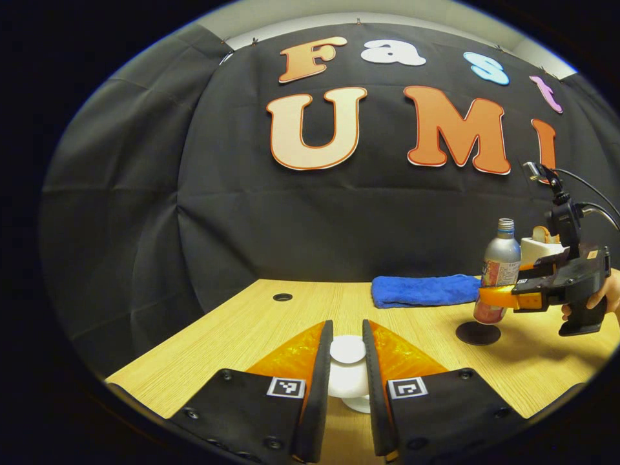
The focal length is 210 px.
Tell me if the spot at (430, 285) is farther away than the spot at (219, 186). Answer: No.
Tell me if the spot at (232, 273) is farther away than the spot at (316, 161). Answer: Yes.
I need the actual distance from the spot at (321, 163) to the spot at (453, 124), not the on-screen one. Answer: My estimate is 42.4 cm.
